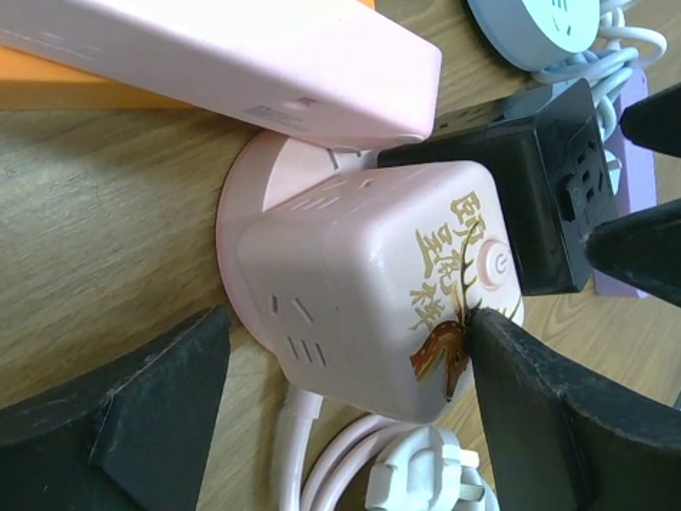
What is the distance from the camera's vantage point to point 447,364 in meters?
0.141

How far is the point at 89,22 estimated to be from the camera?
108 mm

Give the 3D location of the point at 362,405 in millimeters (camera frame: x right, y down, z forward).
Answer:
(6, 42, 155)

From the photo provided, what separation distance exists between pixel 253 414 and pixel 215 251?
6.1 cm

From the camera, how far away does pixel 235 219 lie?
18.4 centimetres

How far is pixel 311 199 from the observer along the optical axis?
167 mm

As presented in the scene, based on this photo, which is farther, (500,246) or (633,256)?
(500,246)

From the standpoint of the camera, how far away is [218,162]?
0.198m

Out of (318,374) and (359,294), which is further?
(318,374)

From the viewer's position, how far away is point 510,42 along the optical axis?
0.291 m

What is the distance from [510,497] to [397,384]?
0.126 ft

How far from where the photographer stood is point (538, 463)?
0.088 meters

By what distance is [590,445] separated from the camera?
6.8cm

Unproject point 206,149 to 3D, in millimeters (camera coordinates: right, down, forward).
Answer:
(-46, -36, 195)

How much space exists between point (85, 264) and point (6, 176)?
3.1cm

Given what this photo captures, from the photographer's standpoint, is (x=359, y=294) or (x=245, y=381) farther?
(x=245, y=381)

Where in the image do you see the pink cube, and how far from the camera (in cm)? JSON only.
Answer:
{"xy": [368, 285], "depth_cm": 12.7}

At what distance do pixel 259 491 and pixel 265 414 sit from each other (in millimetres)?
28
